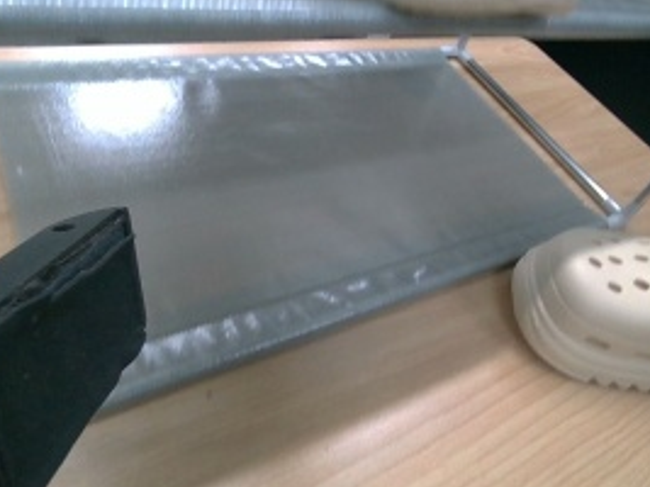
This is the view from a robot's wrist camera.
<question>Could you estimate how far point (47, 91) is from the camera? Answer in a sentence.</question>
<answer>Measured from the camera, point (47, 91) is 14.8in away.</answer>
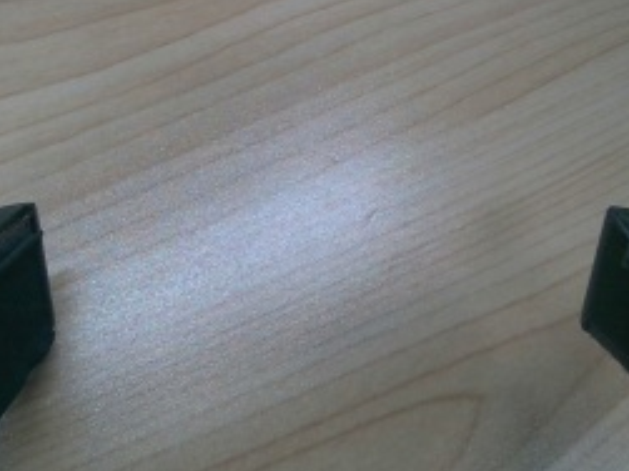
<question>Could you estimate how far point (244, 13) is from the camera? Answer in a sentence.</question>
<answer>Measured from the camera, point (244, 13) is 5.3in away.</answer>
